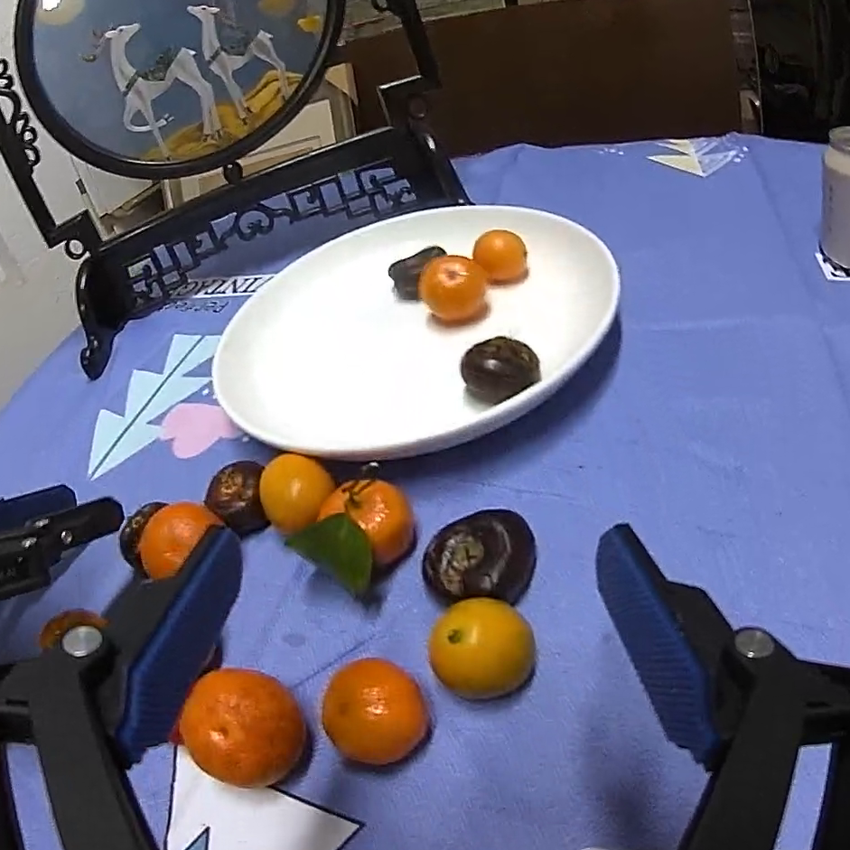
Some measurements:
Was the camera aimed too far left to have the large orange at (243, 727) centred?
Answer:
no
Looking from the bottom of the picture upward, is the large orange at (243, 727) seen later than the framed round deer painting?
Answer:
no
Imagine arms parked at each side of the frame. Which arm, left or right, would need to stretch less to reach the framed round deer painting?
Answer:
left
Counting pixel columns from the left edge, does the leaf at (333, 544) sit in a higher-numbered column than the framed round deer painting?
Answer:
yes
